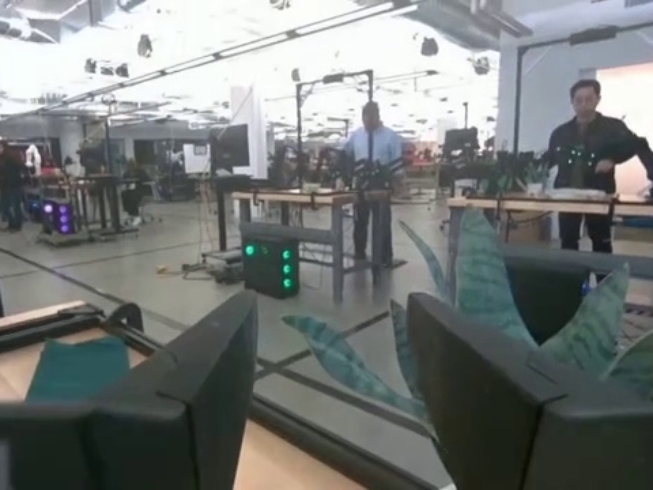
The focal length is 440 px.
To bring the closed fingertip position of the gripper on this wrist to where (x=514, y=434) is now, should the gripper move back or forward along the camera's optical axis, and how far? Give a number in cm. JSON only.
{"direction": "back", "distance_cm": 4.4}

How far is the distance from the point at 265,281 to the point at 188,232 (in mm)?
1631

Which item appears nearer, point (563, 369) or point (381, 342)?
point (563, 369)

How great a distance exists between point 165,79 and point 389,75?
219.3 centimetres

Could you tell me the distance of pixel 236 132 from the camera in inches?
146.79

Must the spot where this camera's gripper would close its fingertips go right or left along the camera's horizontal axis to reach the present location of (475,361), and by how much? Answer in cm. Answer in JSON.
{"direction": "right", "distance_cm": 2.2}

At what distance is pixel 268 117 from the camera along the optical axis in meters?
3.899

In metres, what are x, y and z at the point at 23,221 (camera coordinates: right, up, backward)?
(-3.222, 0.253, -4.446)

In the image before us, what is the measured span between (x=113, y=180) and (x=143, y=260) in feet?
3.538

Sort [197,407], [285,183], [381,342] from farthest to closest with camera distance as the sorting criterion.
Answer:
[285,183] > [381,342] > [197,407]

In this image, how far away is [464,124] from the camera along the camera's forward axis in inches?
147.50

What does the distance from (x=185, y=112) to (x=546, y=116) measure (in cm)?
330.8

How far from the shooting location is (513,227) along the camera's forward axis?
3025mm

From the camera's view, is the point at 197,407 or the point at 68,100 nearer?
the point at 197,407

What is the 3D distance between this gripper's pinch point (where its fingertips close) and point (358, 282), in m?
3.803

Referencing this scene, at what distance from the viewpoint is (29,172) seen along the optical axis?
14.414 feet

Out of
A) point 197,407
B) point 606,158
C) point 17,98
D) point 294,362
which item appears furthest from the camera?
point 17,98

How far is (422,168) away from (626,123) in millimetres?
1401

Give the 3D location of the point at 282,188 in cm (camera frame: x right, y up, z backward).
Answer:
(-38.5, 48.5, -376.9)

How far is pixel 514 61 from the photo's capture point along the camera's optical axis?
337.5cm

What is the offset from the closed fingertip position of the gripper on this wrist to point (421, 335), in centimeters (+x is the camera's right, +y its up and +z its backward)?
(1.8, -0.2, 1.2)

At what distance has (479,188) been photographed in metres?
3.075

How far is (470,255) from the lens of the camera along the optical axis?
0.908ft

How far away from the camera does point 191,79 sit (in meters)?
4.201

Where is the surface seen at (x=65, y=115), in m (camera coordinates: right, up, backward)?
(-2.739, 1.366, -4.416)

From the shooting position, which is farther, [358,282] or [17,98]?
[17,98]

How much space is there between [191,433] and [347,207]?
11.522ft
